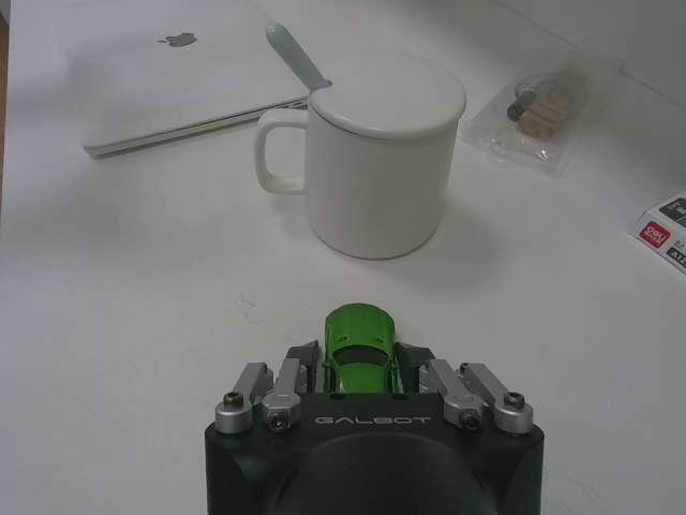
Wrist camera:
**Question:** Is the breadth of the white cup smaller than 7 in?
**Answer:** yes

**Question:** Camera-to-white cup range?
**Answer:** roughly 8.3 in

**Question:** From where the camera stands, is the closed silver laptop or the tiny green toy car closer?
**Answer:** the tiny green toy car

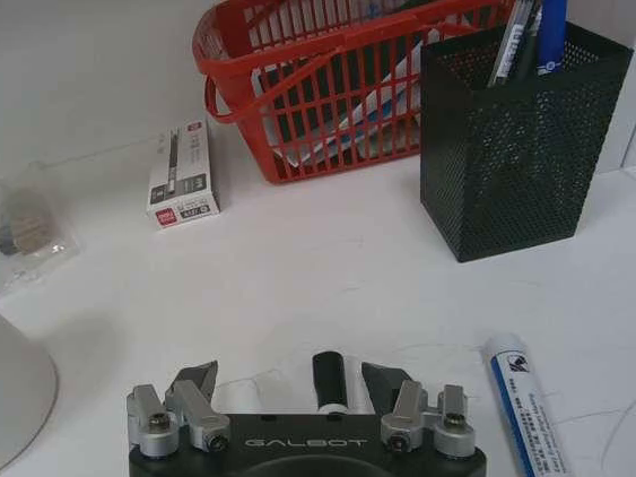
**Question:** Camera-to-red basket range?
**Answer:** roughly 12.0 in

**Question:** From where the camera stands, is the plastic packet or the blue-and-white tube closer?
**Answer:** the blue-and-white tube

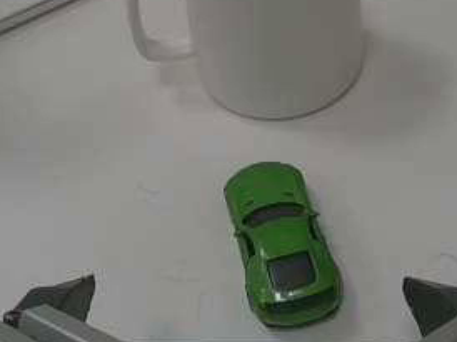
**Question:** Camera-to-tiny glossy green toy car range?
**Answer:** roughly 10.5 in

